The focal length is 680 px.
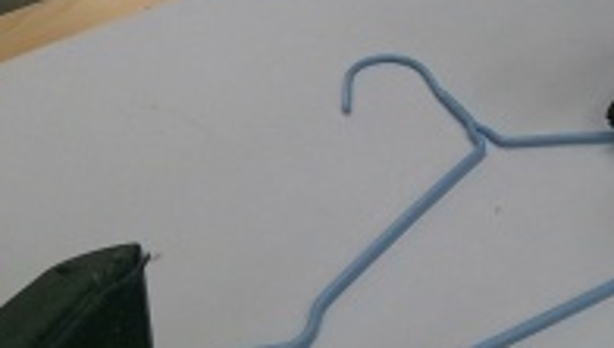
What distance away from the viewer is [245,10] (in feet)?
1.483

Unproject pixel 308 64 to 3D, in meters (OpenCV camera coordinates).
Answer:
(0.002, -0.063, 0.403)

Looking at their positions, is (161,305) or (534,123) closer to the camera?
(161,305)

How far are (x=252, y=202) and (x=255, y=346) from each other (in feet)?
0.262

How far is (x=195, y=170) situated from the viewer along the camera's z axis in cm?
34.0

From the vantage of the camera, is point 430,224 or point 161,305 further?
point 430,224

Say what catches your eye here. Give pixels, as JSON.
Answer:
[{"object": "hanger", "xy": [399, 224]}]

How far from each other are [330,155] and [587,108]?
0.144 meters

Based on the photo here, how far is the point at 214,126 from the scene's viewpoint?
36.5cm

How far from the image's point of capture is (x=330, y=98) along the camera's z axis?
0.378 metres

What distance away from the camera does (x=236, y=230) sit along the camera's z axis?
0.309 metres

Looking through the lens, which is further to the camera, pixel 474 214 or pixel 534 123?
pixel 534 123

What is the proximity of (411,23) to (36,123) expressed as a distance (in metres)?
0.226

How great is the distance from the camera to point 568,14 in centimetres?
43.4

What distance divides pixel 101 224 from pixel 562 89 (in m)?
0.253

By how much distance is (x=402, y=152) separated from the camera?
0.342 meters

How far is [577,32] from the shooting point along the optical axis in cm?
41.7

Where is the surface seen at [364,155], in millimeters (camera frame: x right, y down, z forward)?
(30, -9, 342)
